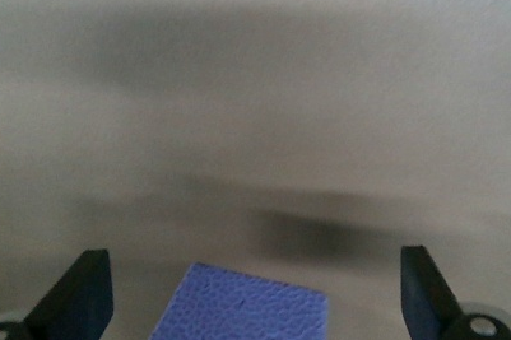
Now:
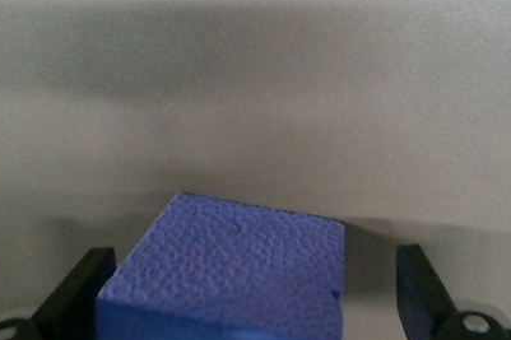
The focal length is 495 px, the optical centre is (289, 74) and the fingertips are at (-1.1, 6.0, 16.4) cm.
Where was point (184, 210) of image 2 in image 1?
[198, 282]
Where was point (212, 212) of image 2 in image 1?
[220, 283]
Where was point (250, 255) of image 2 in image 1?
[252, 327]
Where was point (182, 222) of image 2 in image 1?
[197, 294]
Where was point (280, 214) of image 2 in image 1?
[277, 286]
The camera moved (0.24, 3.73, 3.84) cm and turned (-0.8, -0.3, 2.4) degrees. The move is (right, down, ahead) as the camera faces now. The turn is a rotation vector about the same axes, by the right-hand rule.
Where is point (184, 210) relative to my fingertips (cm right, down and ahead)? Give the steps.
In image 1: (198, 282)
Lens distortion: small
Without the rotation = (198, 282) rotated by (0.8, 0.3, -2.4) degrees = (210, 277)
Shift in y = 277 - 210 = 67 px
Pixels from centre = 277 - 74 = 203 px
Depth = (focal length * move down - pixels from centre * move ahead) / shift = (495 * 3.73 - 203 * 3.84) / 67 = (1846.35 - 779.52) / 67 = 1066.83 / 67 = 15.9 cm
Right of the camera = (x - centre x) * depth / focal length = (184 - 289) * 15.9 / 495 = -3.4 cm
Down from the camera = (y - centre y) * depth / focal length = (210 - 74) * 15.9 / 495 = 4.4 cm
From the fingertips = (right, down, depth) - fingertips = (-3.4, 4.4, 15.9) - (-1.1, 6.0, 16.4) = (-2.3, -1.6, -0.5) cm
Is that point where the fingertips would close? maybe
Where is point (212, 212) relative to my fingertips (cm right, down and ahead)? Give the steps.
In image 1: (220, 283)
Lens distortion: small
Without the rotation = (220, 283) rotated by (0.8, 0.3, -2.4) degrees = (232, 277)
Shift in y = 277 - 212 = 65 px
Pixels from centre = 277 - 74 = 203 px
Depth = (focal length * move down - pixels from centre * move ahead) / shift = (495 * 3.73 - 203 * 3.84) / 65 = (1846.35 - 779.52) / 65 = 1066.83 / 65 = 16.4 cm
Right of the camera = (x - centre x) * depth / focal length = (212 - 289) * 16.4 / 495 = -2.6 cm
Down from the camera = (y - centre y) * depth / focal length = (212 - 74) * 16.4 / 495 = 4.6 cm
From the fingertips = (right, down, depth) - fingertips = (-2.6, 4.6, 16.4) - (-1.1, 6.0, 16.4) = (-1.5, -1.4, 0.0) cm
Is that point where the fingertips would close? maybe
